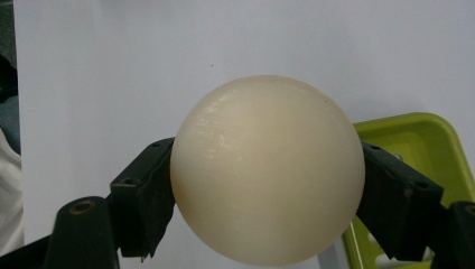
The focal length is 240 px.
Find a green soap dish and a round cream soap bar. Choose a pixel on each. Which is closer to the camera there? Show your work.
Green soap dish: pixel (416, 136), depth ≈ 18.4 cm
Round cream soap bar: pixel (268, 165), depth ≈ 7.0 cm
Compare the depths: 7.0 < 18.4
Closer: round cream soap bar
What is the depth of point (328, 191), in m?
0.07
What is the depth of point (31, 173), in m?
0.20
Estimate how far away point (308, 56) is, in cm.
21.8
